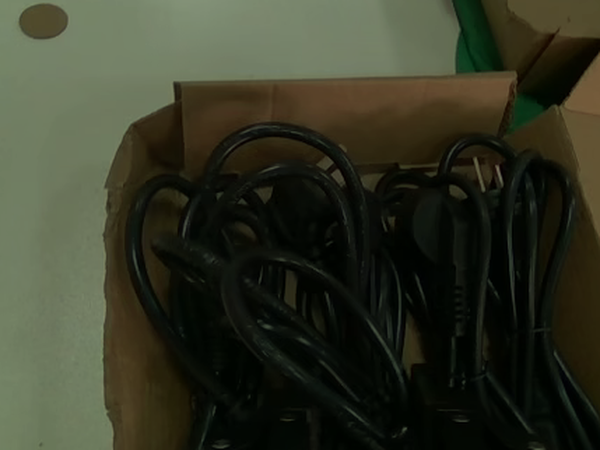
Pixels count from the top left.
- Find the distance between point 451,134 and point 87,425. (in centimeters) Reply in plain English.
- It's about 22.5cm.
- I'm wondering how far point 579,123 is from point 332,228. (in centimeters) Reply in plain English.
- Estimated: 15.0cm.
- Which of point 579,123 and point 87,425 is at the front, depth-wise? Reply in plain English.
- Point 87,425 is closer.
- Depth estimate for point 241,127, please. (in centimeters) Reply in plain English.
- 25.9cm or so.
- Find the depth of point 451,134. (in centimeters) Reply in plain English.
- The camera is 29.3cm from point 451,134.
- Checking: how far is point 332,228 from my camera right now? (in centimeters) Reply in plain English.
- Point 332,228 sits about 25.4cm away.
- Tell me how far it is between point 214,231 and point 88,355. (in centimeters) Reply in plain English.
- Roughly 8.3cm.
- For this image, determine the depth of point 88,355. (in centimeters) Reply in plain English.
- 25.5cm.
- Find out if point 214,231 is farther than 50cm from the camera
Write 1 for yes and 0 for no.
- 0
